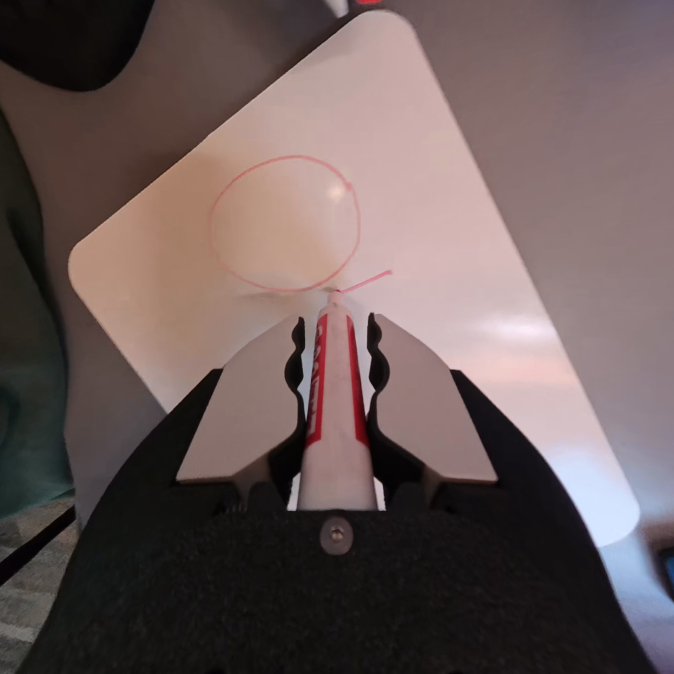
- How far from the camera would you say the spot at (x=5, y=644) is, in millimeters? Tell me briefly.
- The camera is separated from the spot at (x=5, y=644) by 1487mm.
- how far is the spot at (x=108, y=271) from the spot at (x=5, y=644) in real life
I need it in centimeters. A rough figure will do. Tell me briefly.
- Straight-line distance, the spot at (x=5, y=644) to the spot at (x=108, y=271): 265cm.
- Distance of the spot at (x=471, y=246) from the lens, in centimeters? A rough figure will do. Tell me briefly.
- Seen from the camera, the spot at (x=471, y=246) lies at a depth of 15cm.
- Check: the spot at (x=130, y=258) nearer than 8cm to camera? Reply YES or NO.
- NO
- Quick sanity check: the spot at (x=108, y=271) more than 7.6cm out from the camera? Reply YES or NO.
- YES
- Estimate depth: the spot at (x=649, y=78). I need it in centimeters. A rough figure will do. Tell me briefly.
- Relative to the camera, the spot at (x=649, y=78) sits at a depth of 13cm.
